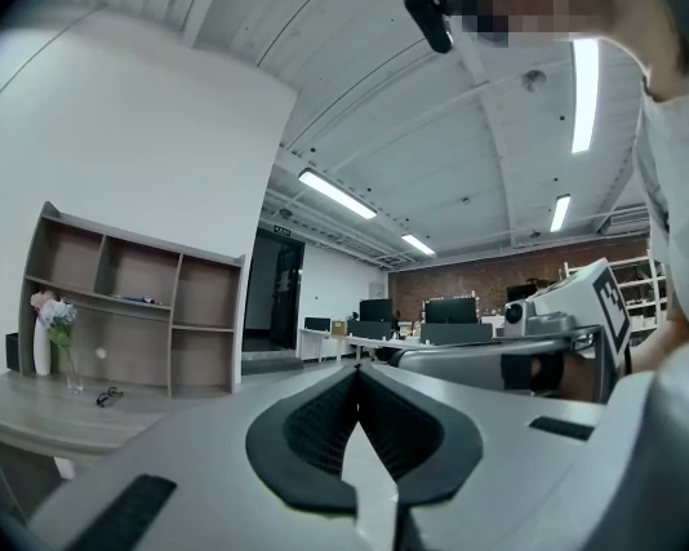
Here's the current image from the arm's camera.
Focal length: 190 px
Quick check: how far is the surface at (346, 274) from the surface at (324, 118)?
roughly 3.57 m
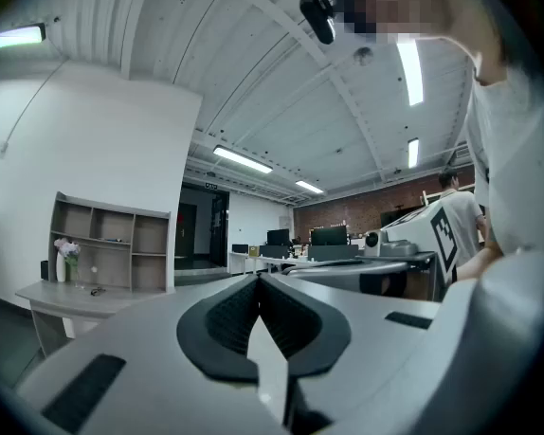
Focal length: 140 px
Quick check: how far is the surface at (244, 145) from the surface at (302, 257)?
roughly 2.31 m
